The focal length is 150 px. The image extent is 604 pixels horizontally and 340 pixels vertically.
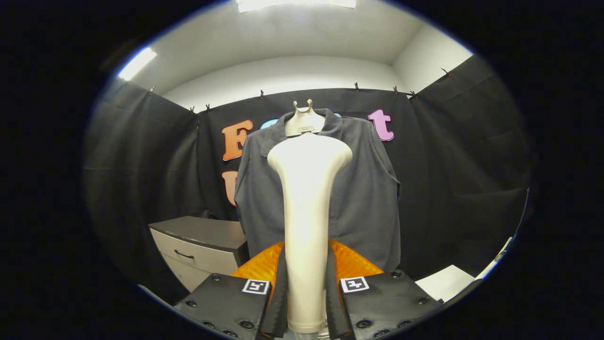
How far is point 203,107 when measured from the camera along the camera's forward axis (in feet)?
3.753

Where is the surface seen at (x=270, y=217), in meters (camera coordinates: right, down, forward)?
(-0.092, 0.133, 0.366)

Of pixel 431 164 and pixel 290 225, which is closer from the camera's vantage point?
pixel 290 225

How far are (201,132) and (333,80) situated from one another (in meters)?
1.378

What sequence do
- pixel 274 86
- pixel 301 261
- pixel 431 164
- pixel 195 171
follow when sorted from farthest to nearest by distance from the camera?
pixel 274 86
pixel 195 171
pixel 431 164
pixel 301 261

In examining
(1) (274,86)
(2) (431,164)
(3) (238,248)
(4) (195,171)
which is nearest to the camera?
(3) (238,248)

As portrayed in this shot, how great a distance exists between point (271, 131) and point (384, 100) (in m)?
1.114

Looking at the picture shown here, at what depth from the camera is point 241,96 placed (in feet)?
3.898

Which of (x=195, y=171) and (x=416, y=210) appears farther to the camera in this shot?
(x=195, y=171)

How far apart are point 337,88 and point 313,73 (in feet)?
1.162

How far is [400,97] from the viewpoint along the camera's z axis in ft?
3.254

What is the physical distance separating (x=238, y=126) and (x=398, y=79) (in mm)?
1907

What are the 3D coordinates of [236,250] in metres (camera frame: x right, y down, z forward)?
(-0.204, 0.264, 0.350)

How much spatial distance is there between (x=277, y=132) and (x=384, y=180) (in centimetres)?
32.1

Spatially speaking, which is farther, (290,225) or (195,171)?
(195,171)

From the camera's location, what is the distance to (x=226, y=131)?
43.12 inches

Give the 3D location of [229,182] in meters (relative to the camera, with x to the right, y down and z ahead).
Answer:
(-0.613, 0.092, 1.104)

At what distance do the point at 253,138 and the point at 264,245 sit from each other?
35.7 cm

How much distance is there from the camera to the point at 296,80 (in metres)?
1.226

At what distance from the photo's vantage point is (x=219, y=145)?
109.2 centimetres

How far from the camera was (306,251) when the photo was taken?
0.330 feet

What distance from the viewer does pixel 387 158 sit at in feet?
1.156

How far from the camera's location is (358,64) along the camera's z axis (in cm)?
125.3
